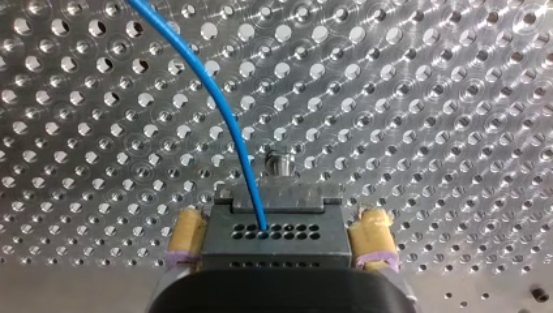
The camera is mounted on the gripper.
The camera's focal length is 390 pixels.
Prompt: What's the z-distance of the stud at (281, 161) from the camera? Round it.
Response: Around 25 centimetres.

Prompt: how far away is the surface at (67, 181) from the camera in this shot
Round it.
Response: Its depth is about 26 centimetres.

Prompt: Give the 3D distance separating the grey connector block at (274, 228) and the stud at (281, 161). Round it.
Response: Just about 13 centimetres.

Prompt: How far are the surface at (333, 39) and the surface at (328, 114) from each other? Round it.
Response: Roughly 4 centimetres.

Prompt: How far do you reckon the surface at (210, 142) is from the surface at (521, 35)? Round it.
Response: Straight line: 18 centimetres.

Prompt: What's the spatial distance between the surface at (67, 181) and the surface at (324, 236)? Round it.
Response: About 21 centimetres apart.

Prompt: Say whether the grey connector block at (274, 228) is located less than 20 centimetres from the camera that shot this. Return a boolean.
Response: True

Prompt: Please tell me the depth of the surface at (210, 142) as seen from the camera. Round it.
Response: Roughly 25 centimetres from the viewpoint.

